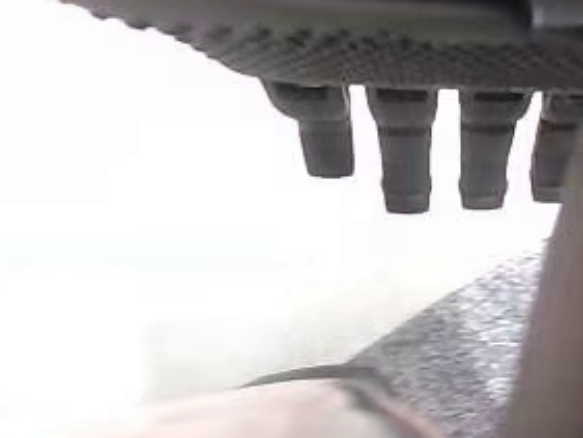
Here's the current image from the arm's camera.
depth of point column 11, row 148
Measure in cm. Around 54.6 cm.
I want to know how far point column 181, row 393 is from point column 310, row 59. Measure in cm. Approximately 46.3 cm.
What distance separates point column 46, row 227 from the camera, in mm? That's 536 mm.
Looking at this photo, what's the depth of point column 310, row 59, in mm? 79 mm.
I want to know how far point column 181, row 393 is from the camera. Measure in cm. The depth is 50.8 cm.
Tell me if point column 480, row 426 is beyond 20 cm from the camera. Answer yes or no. Yes.
